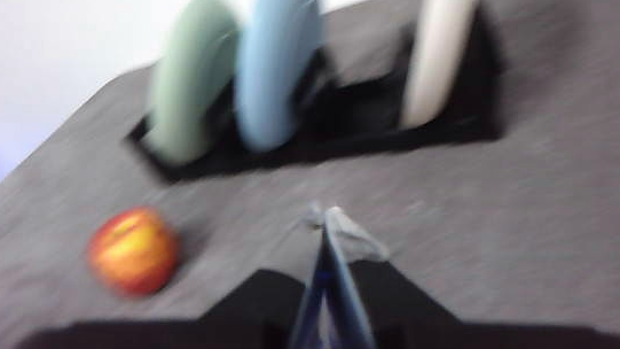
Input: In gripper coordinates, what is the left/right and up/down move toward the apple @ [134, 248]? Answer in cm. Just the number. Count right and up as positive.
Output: [-16.2, -18.8]
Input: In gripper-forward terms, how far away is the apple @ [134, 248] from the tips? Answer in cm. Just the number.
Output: 25.7
